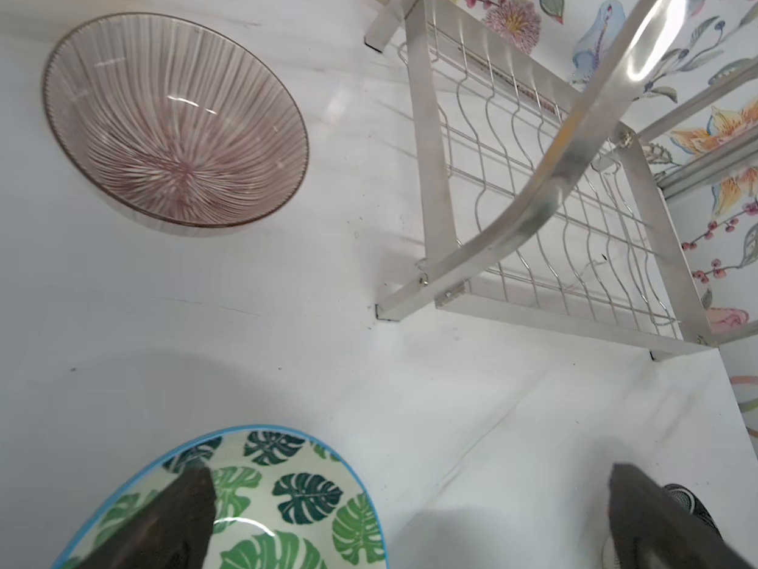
(1) For horizontal centring in the photo, must the ribbed bowl at x=177, y=121 travel left or right? Return JSON.
Solution: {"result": "right"}
(2) Quick one: in the image, is the navy-patterned bowl at x=294, y=563 down or up from the ribbed bowl at x=177, y=121? Return JSON.
Solution: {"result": "down"}
(3) For the navy-patterned bowl at x=294, y=563 to end up at the ribbed bowl at x=177, y=121, does it shift right or left? Return JSON.
Solution: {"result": "left"}
